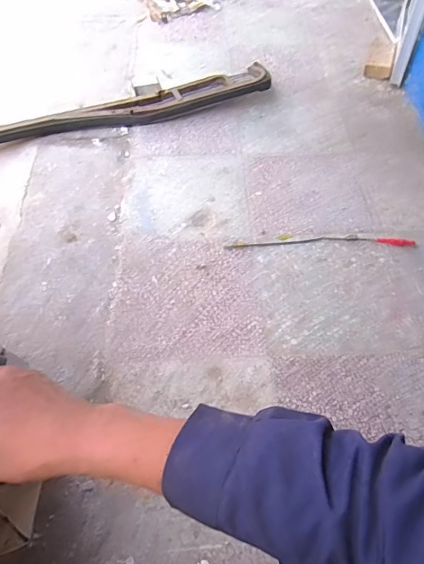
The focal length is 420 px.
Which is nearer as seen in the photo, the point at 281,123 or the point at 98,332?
the point at 98,332

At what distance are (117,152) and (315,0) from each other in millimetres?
1544

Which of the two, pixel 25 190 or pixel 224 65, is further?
pixel 224 65

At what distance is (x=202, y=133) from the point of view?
61.36 inches

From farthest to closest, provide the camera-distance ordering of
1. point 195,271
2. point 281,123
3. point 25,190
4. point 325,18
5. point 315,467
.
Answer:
point 325,18 > point 281,123 > point 25,190 > point 195,271 > point 315,467

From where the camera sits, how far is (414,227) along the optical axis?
4.111 ft

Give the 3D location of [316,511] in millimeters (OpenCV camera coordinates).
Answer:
(73, 160, 269)

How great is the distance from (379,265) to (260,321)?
39.8 centimetres

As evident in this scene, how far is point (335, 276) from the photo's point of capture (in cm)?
113.3

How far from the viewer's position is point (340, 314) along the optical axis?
1.053 metres

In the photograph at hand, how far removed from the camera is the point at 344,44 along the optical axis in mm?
1965

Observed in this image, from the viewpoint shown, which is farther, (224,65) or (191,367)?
(224,65)

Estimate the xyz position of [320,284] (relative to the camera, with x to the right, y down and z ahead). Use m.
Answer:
(0.299, 0.009, 1.119)

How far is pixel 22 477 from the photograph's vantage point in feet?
1.018

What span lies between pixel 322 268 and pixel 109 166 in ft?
2.608

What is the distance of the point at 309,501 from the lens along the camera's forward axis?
0.889ft

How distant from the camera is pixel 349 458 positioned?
0.273 m

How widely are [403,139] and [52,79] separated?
4.760 ft

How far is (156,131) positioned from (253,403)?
1.080m

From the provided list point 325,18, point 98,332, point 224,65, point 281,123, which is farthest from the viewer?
point 325,18

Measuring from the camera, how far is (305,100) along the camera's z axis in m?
1.715

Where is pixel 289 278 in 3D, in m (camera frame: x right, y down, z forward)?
(0.216, -0.005, 1.136)

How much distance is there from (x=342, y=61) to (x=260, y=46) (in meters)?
0.379
